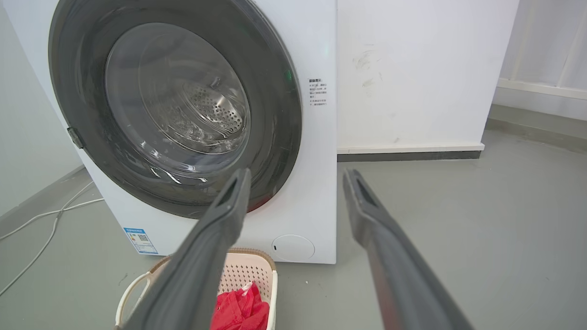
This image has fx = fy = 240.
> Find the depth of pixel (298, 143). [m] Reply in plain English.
Seen from the camera, pixel (298, 143) lies at a depth of 0.409 m.
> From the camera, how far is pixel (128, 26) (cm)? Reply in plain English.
The camera is separated from pixel (128, 26) by 38.1 cm.
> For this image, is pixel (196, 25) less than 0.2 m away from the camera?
no
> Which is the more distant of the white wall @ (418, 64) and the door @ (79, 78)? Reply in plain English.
Comparing how far the white wall @ (418, 64) and the door @ (79, 78) are from the camera, the farther is the white wall.
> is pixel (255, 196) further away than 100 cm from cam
no
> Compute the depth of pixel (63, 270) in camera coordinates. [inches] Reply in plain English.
Measured from the camera, pixel (63, 270) is 29.1 in away.
